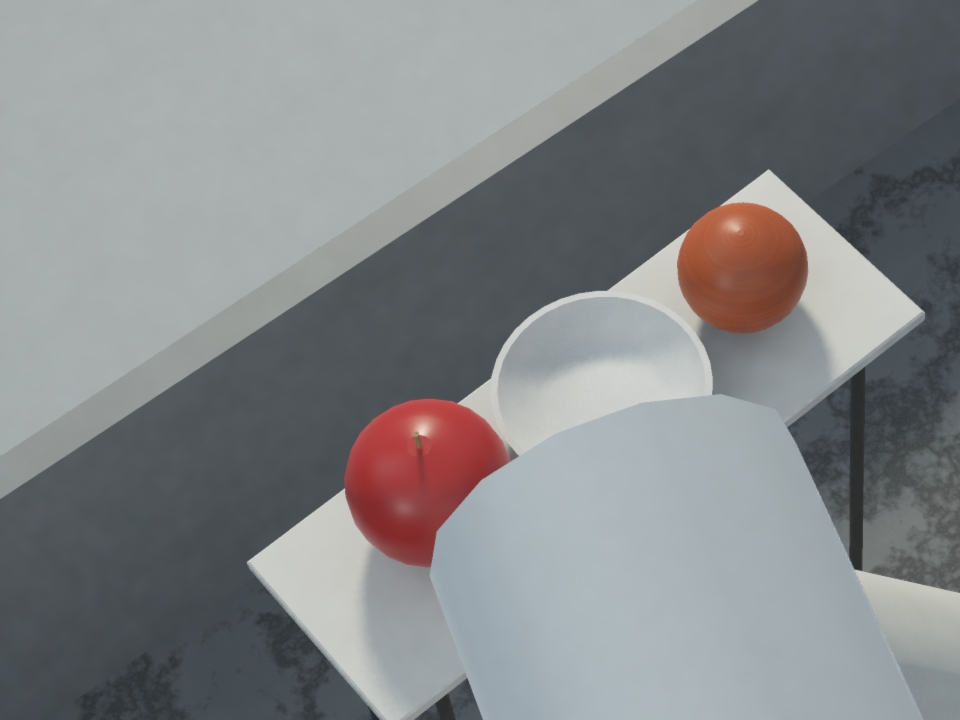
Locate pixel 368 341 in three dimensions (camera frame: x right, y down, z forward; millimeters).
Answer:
(-57, -9, 1463)

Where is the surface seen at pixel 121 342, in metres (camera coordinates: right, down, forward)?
(-0.322, -0.016, 2.579)

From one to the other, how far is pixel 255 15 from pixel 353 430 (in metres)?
1.292

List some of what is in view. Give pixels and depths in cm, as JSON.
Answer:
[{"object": "bowl", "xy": [592, 364], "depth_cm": 125.5}]

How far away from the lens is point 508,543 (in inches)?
28.64

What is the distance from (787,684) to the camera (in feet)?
2.270

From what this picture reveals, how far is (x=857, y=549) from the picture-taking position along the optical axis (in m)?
1.426

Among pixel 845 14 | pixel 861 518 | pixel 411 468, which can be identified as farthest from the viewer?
pixel 845 14

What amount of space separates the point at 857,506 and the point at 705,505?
2.232ft

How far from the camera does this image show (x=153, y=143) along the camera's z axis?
268.6 cm

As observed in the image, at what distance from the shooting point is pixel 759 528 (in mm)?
719

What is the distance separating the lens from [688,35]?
145.2cm

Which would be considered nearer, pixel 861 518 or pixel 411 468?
pixel 411 468

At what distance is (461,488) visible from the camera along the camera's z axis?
46.07 inches

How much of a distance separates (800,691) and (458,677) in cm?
51.1

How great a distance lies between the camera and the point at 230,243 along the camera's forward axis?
2620 millimetres

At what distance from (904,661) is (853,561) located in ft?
2.284

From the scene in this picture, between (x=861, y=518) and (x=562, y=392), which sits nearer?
(x=562, y=392)
